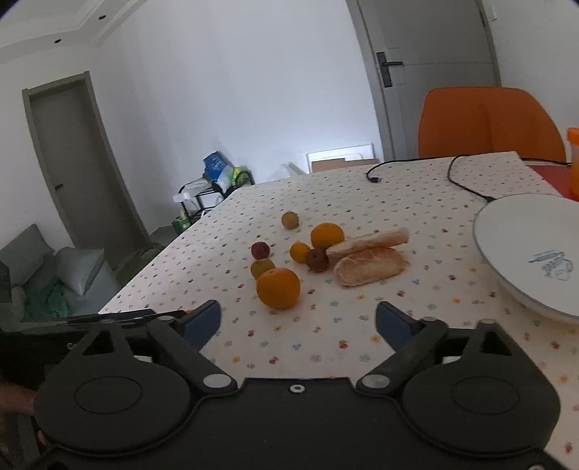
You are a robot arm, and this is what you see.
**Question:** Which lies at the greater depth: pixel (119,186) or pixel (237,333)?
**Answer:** pixel (119,186)

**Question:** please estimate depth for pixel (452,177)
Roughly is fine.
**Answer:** 405 mm

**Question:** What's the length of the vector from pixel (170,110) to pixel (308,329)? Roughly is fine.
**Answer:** 2292 mm

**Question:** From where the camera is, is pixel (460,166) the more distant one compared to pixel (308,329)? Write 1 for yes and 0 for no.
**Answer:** 1

